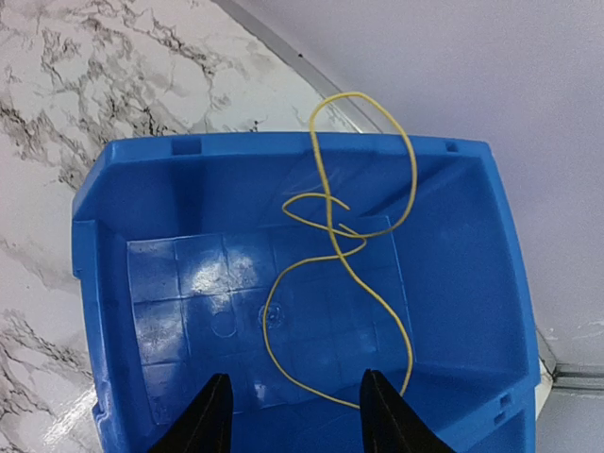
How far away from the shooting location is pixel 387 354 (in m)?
0.23

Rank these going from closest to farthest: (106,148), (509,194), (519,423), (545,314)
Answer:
(106,148) → (519,423) → (509,194) → (545,314)

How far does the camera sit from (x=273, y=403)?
0.655ft

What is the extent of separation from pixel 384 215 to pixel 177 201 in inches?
6.63

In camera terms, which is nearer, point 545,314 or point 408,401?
point 408,401

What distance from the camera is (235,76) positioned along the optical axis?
268mm

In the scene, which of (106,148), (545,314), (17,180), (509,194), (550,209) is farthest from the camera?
(545,314)

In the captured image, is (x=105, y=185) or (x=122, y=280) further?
(x=122, y=280)

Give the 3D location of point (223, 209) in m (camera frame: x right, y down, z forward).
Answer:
(-0.039, -0.008, 0.176)

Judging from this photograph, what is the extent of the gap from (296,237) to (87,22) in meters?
0.30

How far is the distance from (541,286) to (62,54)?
538 mm

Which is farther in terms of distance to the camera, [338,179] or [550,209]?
[550,209]

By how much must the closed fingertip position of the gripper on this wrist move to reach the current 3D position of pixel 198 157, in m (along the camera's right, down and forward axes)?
(-0.037, -0.077, 0.025)

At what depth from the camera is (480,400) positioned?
13.1 centimetres

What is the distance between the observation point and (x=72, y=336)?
17.7 cm

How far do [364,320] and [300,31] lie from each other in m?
0.27

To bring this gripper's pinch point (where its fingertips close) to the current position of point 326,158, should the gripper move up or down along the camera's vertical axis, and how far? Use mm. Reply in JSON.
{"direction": "up", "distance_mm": 81}

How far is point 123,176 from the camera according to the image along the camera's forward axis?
0.387 ft

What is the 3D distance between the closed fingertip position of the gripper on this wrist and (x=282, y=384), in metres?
0.13

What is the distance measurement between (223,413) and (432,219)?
18.5 cm

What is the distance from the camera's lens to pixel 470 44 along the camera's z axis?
0.615 ft

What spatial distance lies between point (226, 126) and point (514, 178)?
0.25 metres

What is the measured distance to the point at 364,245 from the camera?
0.25 metres

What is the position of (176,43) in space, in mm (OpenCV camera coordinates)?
(-111, -169, 260)

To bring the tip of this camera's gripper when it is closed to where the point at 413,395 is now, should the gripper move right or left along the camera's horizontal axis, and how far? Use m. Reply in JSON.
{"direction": "right", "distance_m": 0.072}

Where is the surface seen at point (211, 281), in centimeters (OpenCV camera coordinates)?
(-5.5, 3.8, 21.1)

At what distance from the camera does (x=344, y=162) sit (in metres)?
0.15
